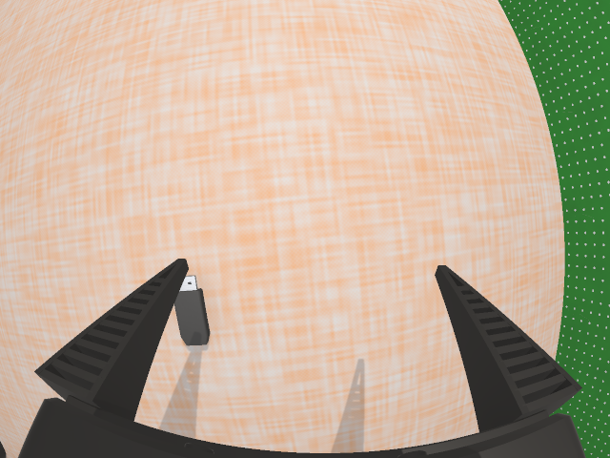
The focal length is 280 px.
1. Find the depth of the surface at <368, 282>.
175 millimetres
2. What's the camera depth reading for the plug at <192, 313>?
155 millimetres
3. How far is the surface at <399, 34> from where the picture was taken?
180 millimetres
4. how far is it the surface at <6, 245> to the plug at <192, 313>
199 millimetres
5. camera to the surface at <169, 222> distance pls
162 millimetres
6. Give the depth of the surface at <274, 97> relative to the camera.
170 millimetres
7. Compute the norm of the vector from the surface at <213, 187> to the surface at <169, 222>.
37 millimetres
8. What distance is the surface at <278, 283> from the camera at?
169 millimetres
